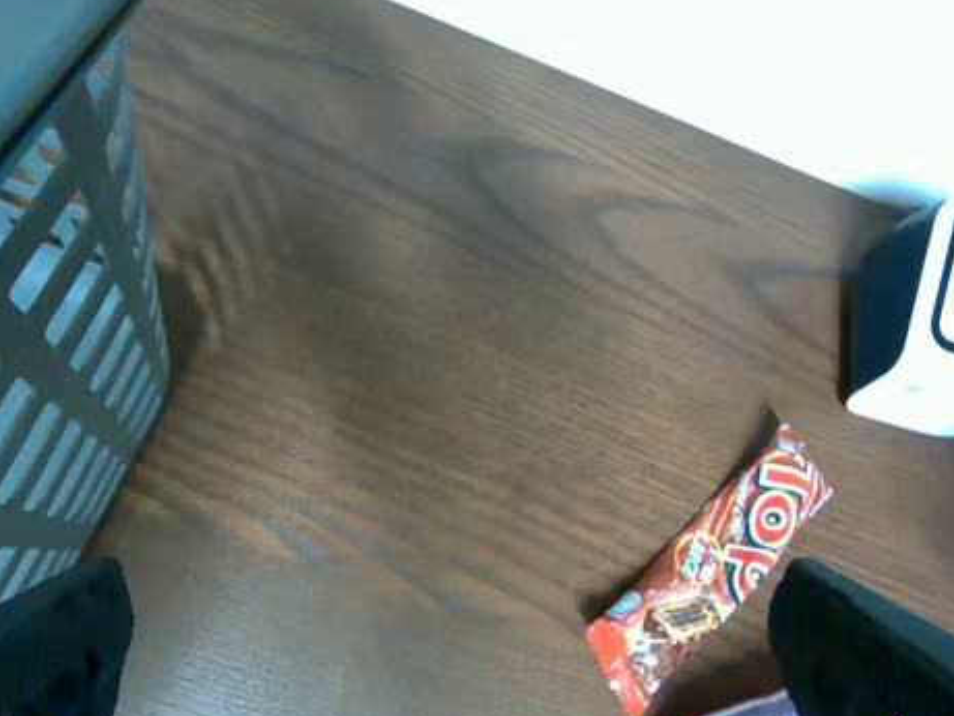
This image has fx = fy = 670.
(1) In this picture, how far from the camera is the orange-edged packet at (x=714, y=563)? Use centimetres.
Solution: Approximately 35 cm.
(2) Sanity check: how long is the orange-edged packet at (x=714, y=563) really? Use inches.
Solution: Approximately 6 in.
